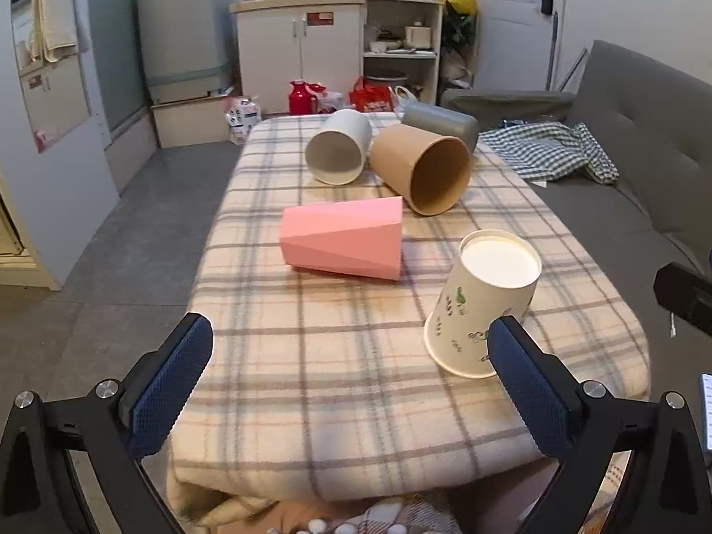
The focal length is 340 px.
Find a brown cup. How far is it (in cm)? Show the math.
Location: (430, 188)
Opposite edges: (370, 159), (468, 183)
Size in the image = √((468 − 370)² + (183 − 159)²) = 101 px
Actual size ≈ 11.5 cm
Distance = focal length × actual size / size in the image = 340 × 11.5 / 101 = 38.7 cm
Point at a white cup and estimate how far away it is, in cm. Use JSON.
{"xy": [494, 275], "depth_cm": 17.3}
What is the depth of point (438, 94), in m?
2.135
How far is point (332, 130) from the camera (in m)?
0.374
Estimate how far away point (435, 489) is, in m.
0.147
